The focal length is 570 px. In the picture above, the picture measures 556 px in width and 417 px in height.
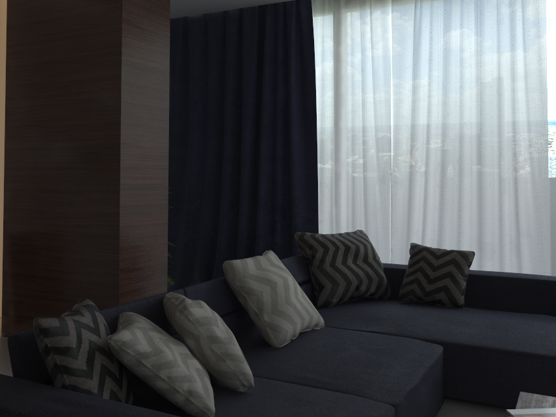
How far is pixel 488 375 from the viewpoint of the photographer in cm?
273

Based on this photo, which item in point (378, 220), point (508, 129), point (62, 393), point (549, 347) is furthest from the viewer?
point (378, 220)

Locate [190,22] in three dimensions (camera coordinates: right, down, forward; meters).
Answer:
(-0.79, -1.69, 5.12)

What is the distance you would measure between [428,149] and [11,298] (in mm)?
3115

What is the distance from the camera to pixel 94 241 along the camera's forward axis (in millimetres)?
3575

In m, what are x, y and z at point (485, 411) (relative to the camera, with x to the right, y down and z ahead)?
(0.97, 0.94, 2.75)

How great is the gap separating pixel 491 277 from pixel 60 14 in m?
3.17

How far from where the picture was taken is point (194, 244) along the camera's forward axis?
5246mm

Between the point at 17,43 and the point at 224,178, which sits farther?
the point at 224,178

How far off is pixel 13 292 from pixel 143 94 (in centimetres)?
161

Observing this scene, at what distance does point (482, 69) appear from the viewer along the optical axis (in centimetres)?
403

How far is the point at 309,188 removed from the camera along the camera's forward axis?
4.70 metres

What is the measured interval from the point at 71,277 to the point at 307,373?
1.96m

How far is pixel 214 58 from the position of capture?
502cm

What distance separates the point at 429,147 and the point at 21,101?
290 centimetres

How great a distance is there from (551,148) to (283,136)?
2050 millimetres

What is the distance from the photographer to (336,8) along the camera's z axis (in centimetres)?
454

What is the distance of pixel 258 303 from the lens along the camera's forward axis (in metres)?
2.66

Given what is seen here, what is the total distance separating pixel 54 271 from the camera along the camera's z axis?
147 inches

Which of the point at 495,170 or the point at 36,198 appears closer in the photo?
the point at 36,198

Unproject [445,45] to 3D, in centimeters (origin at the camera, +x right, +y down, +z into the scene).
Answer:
(123, -120, 414)

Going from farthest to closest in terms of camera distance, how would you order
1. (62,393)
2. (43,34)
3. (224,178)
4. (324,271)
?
1. (224,178)
2. (43,34)
3. (324,271)
4. (62,393)

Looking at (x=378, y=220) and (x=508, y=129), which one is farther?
(x=378, y=220)
